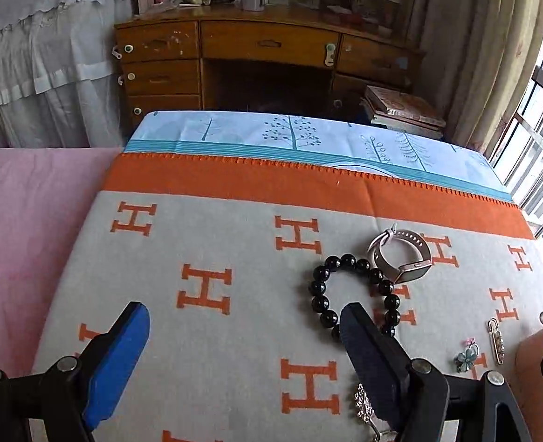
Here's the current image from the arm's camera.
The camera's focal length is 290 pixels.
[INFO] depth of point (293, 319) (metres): 0.230
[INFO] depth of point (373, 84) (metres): 0.955
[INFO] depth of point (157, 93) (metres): 1.019
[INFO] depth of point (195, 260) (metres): 0.257
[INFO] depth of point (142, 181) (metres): 0.318
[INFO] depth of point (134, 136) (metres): 0.384
